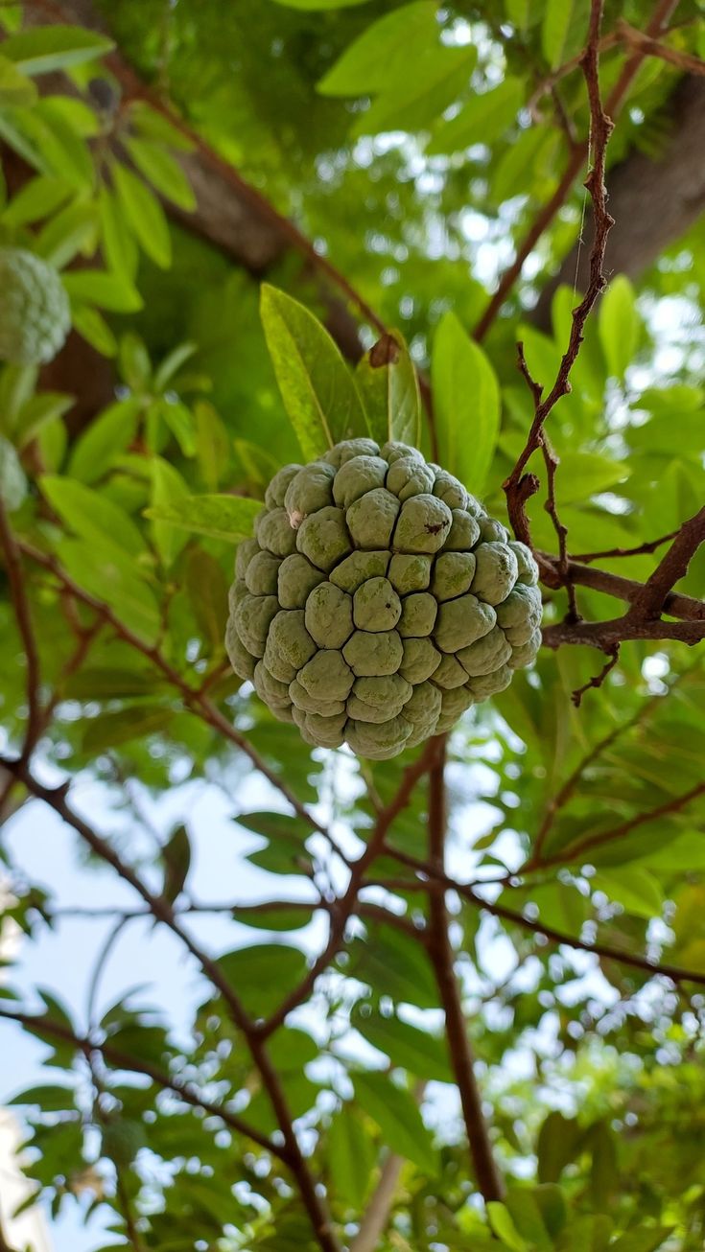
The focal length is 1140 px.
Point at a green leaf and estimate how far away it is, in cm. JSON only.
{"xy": [463, 405], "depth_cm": 39.8}
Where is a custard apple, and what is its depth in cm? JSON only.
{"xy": [378, 601], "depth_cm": 31.2}
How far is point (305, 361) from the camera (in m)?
0.37
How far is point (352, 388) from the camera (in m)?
0.37
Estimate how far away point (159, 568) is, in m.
0.52
